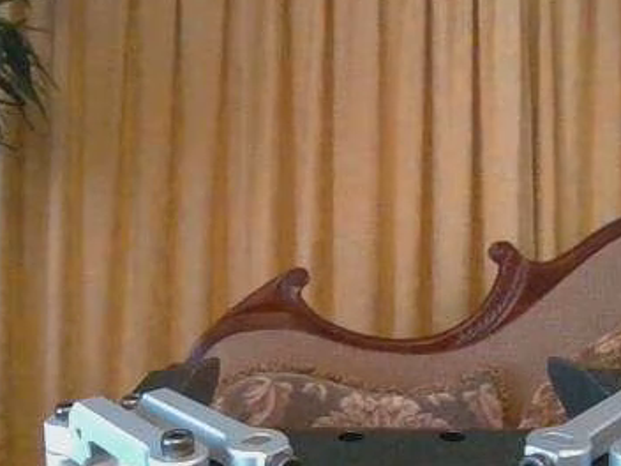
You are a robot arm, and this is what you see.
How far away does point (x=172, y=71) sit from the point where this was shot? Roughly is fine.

2.4 meters

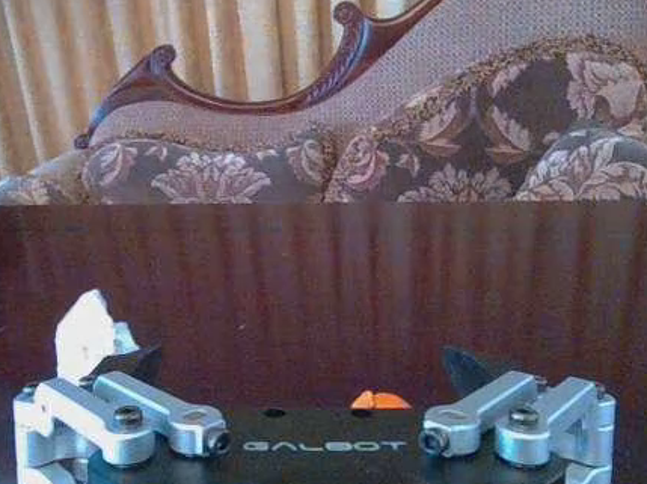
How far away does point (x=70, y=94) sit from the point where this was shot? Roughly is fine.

2.4 meters

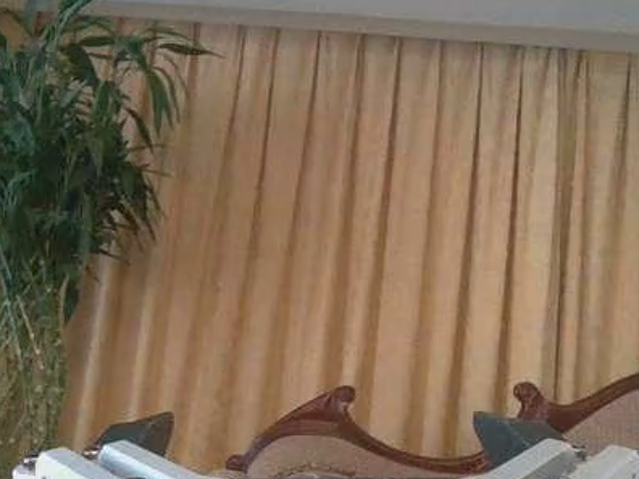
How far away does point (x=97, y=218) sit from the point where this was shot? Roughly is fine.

2.0 meters

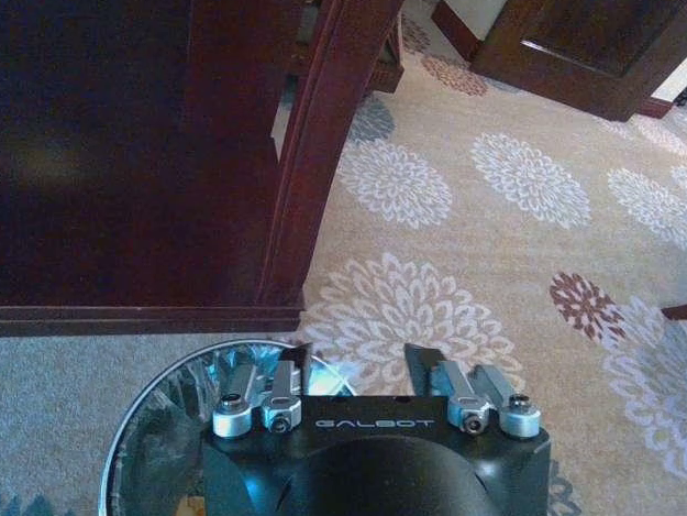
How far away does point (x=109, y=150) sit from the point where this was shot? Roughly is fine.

0.7 meters

